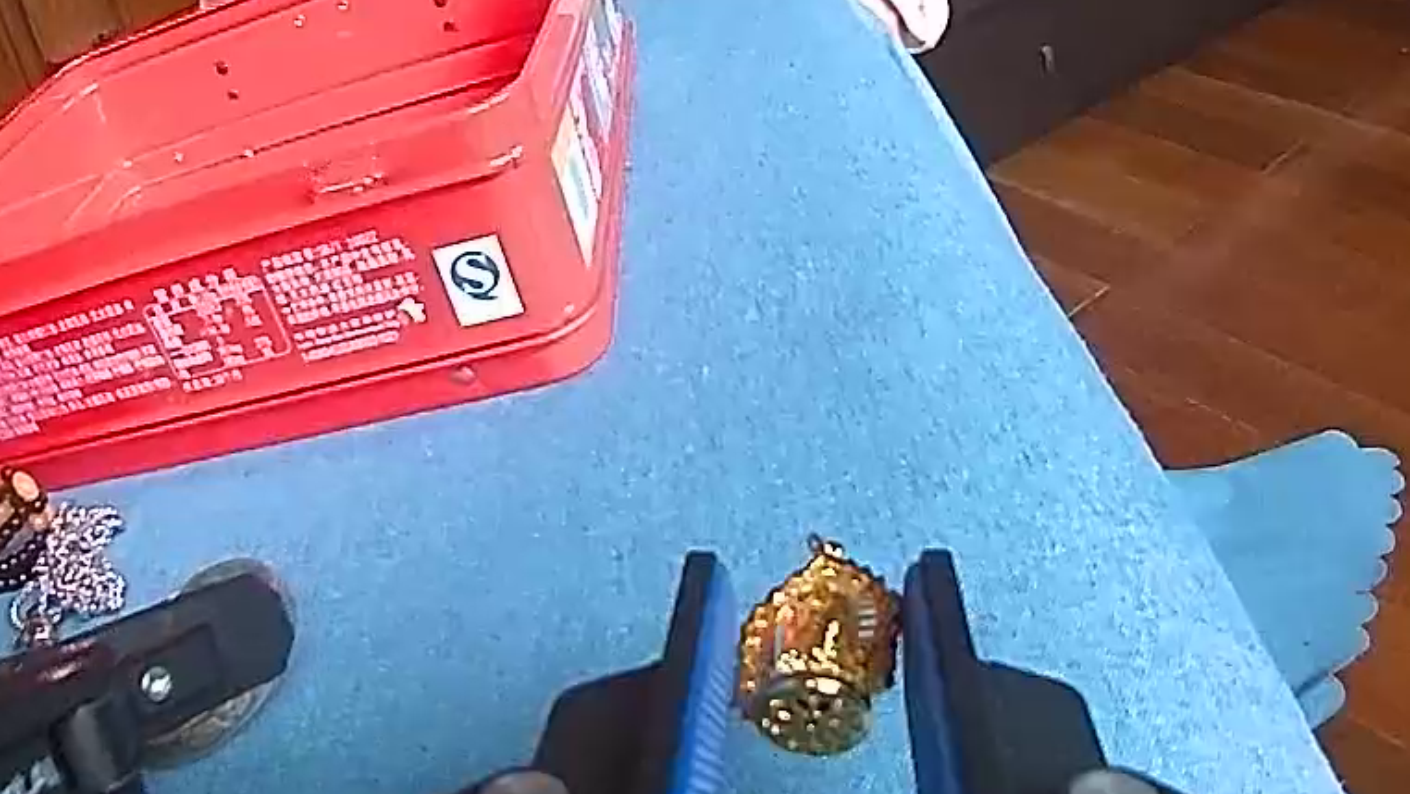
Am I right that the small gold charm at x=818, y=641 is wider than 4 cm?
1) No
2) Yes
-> 1) No
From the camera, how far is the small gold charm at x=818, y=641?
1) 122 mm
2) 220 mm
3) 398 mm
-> 1) 122 mm
